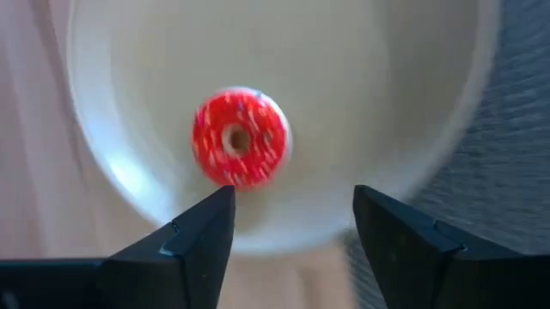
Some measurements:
The surface at (x=347, y=55) lies at a distance from the surface at (x=132, y=148) of about 4.9 inches.
The estimated depth of the surface at (x=148, y=63) from the camera is 6.4 inches.
The surface at (x=347, y=55) sits 5.3 inches from the camera.
